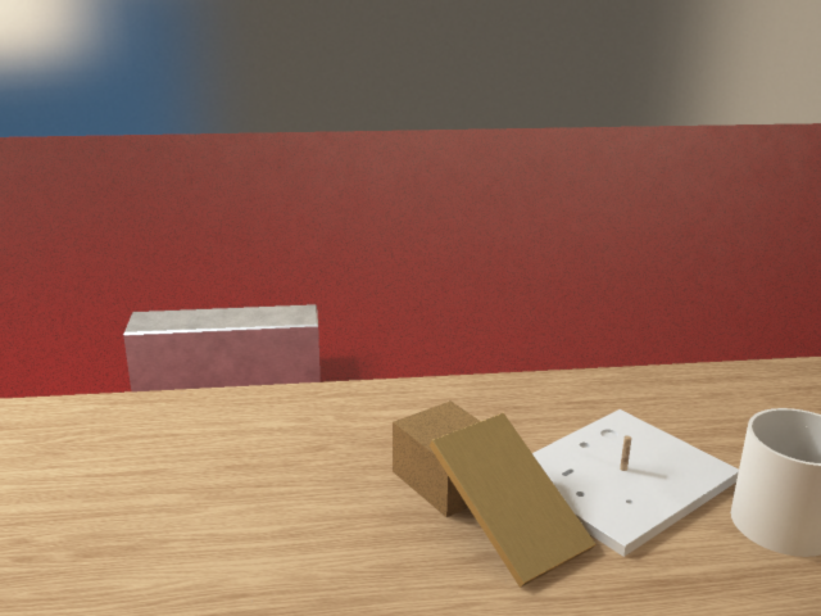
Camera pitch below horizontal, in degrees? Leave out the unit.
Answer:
24
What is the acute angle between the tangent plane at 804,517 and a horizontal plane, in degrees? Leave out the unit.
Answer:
90
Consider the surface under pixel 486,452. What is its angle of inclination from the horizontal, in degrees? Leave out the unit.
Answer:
28
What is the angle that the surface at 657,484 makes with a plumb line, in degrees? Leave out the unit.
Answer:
90
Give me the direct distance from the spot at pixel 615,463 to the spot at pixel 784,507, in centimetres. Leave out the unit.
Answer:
16
